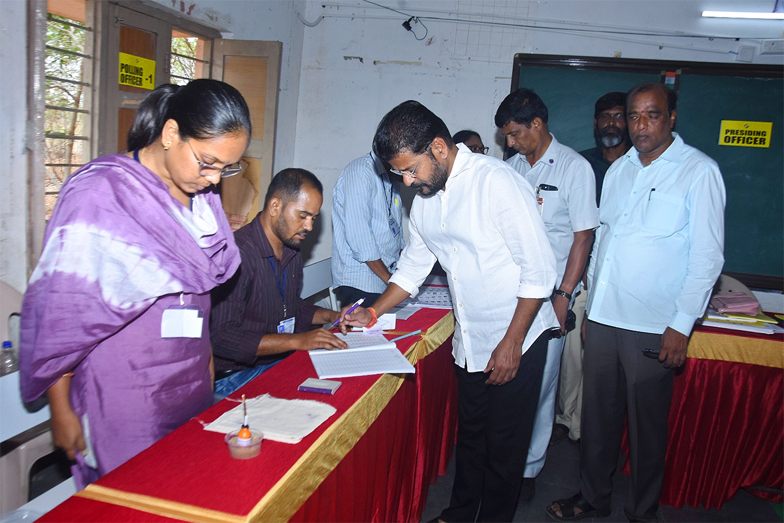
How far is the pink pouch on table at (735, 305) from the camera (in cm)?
311.7
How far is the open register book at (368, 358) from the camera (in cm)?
193.4
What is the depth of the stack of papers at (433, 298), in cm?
304.3
